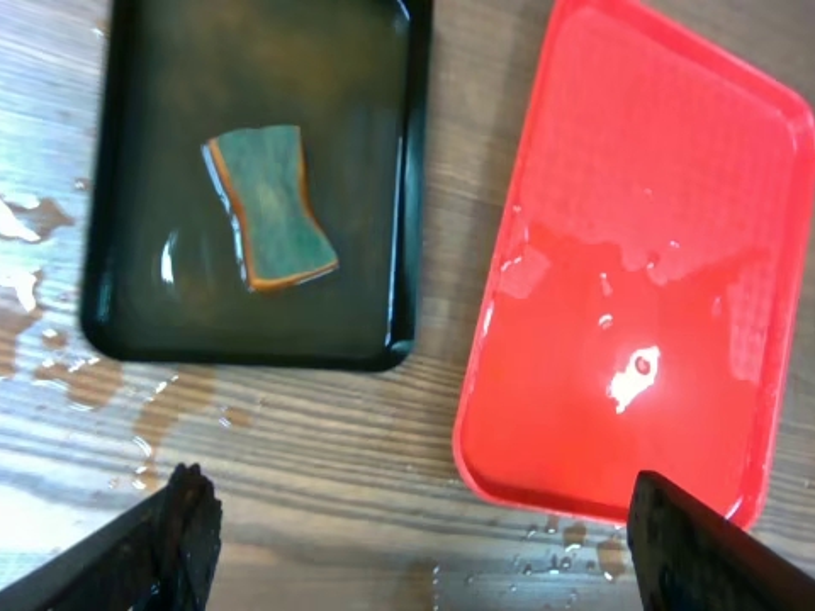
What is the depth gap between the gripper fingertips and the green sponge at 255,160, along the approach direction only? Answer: 25.6 cm.
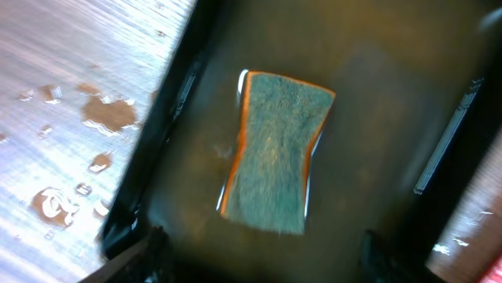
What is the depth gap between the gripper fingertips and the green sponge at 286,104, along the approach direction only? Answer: 7.8 cm.
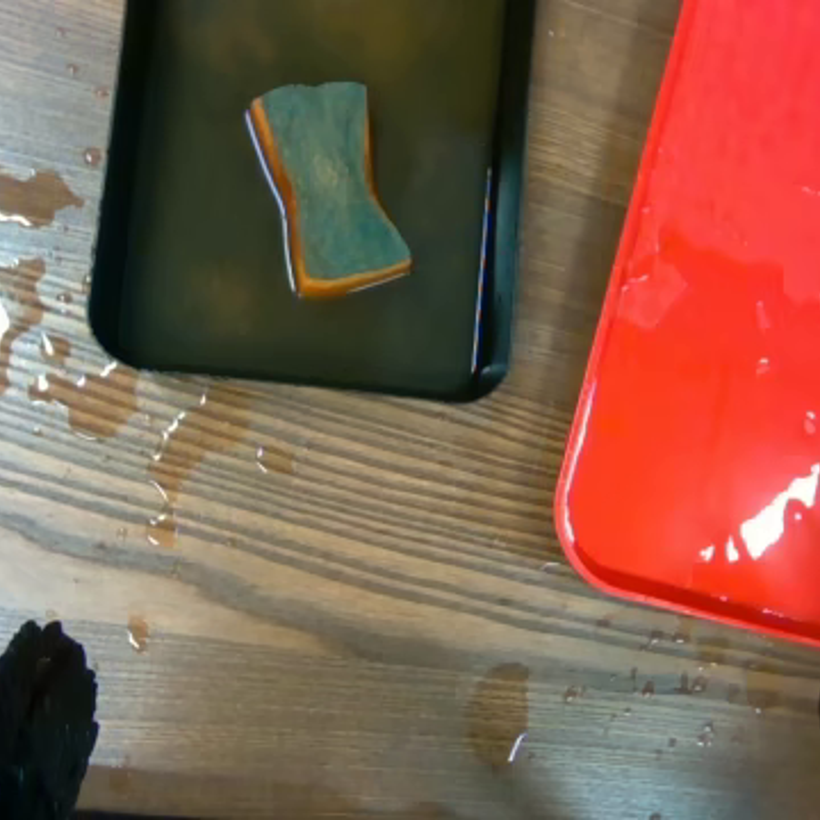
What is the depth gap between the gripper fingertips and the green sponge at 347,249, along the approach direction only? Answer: 26.9 cm.
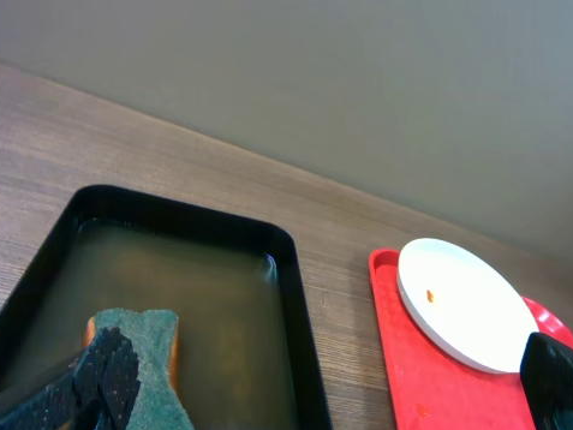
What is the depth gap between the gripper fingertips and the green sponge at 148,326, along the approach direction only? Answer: 11.6 cm.
